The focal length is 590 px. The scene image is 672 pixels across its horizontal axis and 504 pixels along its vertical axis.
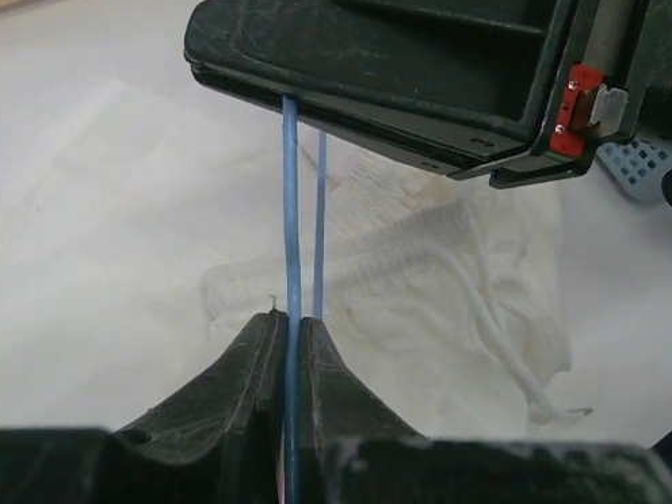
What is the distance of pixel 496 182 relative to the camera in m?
0.18

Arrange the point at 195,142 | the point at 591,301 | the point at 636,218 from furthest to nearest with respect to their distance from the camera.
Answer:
the point at 636,218, the point at 591,301, the point at 195,142

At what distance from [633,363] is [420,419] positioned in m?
0.20

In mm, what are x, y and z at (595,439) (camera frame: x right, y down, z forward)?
(174, 126, 397)

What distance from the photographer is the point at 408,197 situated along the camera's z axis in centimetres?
37.7

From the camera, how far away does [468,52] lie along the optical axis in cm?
13.7

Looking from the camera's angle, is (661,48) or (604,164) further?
(604,164)

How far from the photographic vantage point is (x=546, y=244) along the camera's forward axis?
1.464ft

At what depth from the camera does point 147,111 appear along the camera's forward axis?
409 mm

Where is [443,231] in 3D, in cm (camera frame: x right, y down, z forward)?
(6.3, -1.2, 35.0)

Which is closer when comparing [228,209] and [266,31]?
[266,31]

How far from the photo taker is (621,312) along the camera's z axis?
457 mm

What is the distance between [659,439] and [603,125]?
368 mm

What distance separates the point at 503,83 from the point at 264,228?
0.895ft

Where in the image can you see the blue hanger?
(287, 228)

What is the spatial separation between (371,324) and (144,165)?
18.5 centimetres

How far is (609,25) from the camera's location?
0.432 ft

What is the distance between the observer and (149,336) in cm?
33.7
